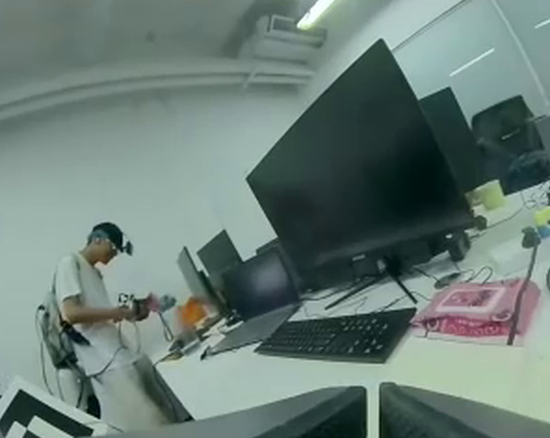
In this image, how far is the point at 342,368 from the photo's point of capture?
1.324 feet

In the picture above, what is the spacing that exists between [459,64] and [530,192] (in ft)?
8.23

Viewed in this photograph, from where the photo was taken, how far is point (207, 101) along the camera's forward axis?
11.608 feet

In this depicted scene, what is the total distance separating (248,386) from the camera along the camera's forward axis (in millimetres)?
535

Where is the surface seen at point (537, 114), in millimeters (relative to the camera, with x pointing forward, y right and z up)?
(1893, 2449, 1132)

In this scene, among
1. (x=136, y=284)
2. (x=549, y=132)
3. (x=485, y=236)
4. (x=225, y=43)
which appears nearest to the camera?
(x=549, y=132)

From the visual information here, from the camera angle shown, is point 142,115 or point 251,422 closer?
point 251,422

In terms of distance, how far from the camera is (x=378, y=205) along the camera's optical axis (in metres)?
0.57

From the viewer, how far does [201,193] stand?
315.3 centimetres

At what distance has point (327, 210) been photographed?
0.71 m

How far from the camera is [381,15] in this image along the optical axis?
2.96 m

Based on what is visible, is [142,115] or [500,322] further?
[142,115]

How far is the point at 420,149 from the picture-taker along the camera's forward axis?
44.3 cm

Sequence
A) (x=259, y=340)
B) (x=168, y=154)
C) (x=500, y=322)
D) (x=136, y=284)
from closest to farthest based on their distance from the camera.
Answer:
1. (x=500, y=322)
2. (x=259, y=340)
3. (x=136, y=284)
4. (x=168, y=154)

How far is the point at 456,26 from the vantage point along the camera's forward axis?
232.0 cm

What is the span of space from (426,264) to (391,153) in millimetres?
350

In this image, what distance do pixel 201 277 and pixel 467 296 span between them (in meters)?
1.53

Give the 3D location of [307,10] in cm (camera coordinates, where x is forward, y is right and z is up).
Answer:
(269.2, 21.2, 222.5)

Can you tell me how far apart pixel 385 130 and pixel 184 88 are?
354.7 centimetres

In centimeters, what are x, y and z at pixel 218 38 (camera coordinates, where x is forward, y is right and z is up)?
(350.3, -83.8, 232.3)

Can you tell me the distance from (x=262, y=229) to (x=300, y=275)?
93.02 inches

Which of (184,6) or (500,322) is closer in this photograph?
(500,322)

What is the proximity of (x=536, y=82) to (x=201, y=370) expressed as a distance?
339.6 cm
